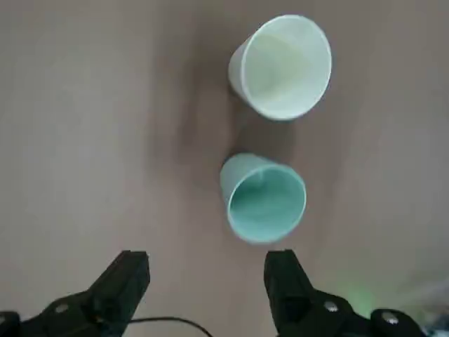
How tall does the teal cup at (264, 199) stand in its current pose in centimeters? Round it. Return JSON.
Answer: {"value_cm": 8}
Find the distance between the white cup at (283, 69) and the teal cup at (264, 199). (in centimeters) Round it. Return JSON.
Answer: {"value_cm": 14}
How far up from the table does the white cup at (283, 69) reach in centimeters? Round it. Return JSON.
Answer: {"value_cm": 8}
